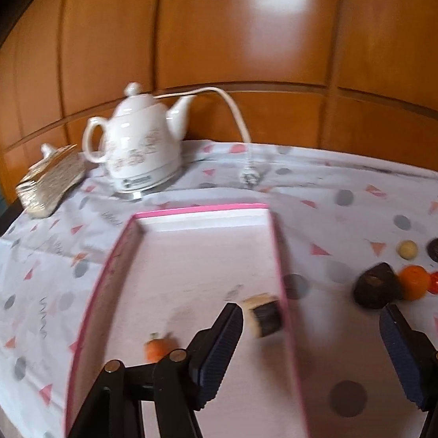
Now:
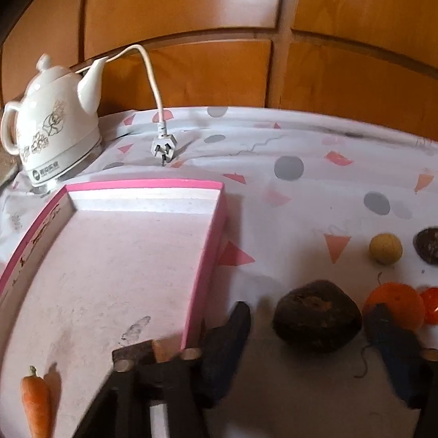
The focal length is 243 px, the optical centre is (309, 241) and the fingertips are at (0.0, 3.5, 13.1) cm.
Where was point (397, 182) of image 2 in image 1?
[416, 207]
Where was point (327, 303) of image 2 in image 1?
[380, 281]
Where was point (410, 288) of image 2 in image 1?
[424, 269]
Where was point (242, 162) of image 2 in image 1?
[311, 192]
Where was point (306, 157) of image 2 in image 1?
[354, 190]
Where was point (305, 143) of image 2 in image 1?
[350, 178]
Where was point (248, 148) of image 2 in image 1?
[311, 180]
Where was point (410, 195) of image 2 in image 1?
[425, 216]
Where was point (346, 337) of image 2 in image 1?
[388, 299]
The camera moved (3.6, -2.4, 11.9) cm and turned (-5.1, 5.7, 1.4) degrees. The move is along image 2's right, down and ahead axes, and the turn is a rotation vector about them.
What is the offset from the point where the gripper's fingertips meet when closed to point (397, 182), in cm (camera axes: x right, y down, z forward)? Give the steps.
In image 1: (416, 207)
Lens distortion: small
With the camera's turn undone = (416, 207) rotated by (5.1, -5.7, -1.4) degrees = (389, 184)
Shift in x = 389 - 397 = -8 px, too small to triangulate
Depth by eye ~ 26.5 cm
Right of the camera ~ 10.2 cm
Down from the camera ~ -6.9 cm
From the fingertips = (right, down, depth) - fingertips = (10.2, -6.9, 26.5) - (0.0, 3.5, 13.1) = (10.2, -10.4, 13.4) cm
Is that point where the fingertips would close? no
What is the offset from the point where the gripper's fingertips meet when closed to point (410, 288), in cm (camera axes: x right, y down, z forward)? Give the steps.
In image 1: (424, 269)
Lens distortion: noticeable, but triangulation still works here
With the camera's turn undone = (424, 269) rotated by (5.1, -5.7, -1.4) degrees = (395, 244)
Shift in y = 244 - 288 = -44 px
Pixels from centre = 244 - 241 = 3 px
Depth = (focal length * move down - pixels from centre * move ahead) / shift = (243 * (-2.4) - 3 * 11.9) / (-44) = (-583.2 - 35.7) / (-44) = -618.9 / (-44) = 14.1 cm
Right of the camera ~ 6.3 cm
Down from the camera ~ 2.9 cm
From the fingertips = (right, down, depth) - fingertips = (6.3, 2.9, 14.1) - (0.0, 3.5, 13.1) = (6.3, -0.6, 1.0) cm
Is that point where the fingertips would close? no
